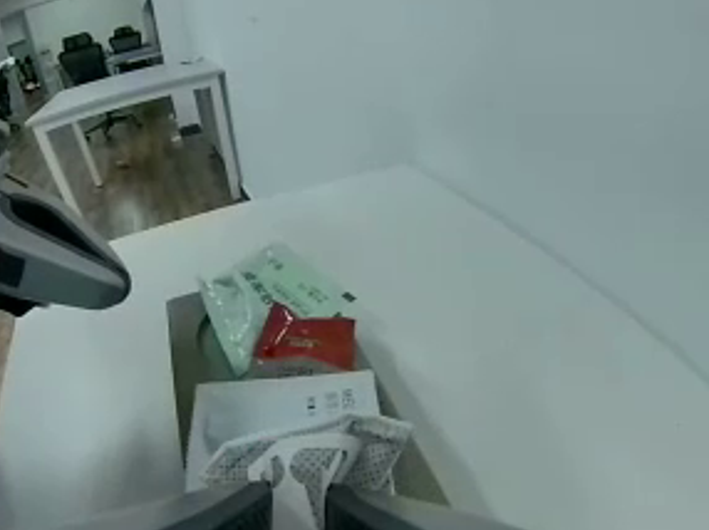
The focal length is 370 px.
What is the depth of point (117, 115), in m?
3.533
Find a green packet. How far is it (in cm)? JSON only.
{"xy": [276, 273], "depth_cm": 27.8}
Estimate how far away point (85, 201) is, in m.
2.346
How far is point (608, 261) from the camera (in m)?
0.329
